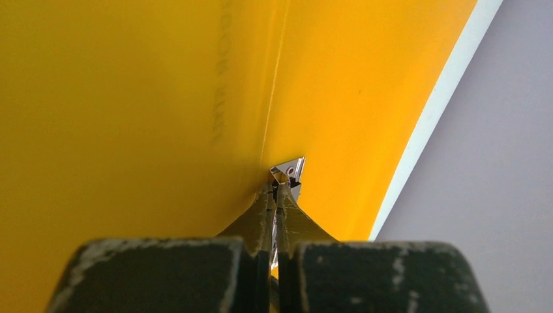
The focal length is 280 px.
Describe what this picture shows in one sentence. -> Two dark gripper fingers point towards a small shiny metal piece on a flat yellow-orange item, with a white edge and a plain grey area to the right.
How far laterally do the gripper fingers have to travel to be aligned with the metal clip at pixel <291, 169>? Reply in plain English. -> I need to move sideways to line up with the metal clip at pixel <291, 169>, and the move is 9 millimeters to the right.
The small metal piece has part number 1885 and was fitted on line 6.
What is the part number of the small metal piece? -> Part number 1885
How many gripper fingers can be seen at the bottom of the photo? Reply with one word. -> Two
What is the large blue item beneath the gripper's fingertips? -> It's yellow-orange, not blue; it looks like a folder.
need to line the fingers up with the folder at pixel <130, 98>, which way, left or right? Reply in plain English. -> The folder at pixel <130, 98> lies to the gripper's left.
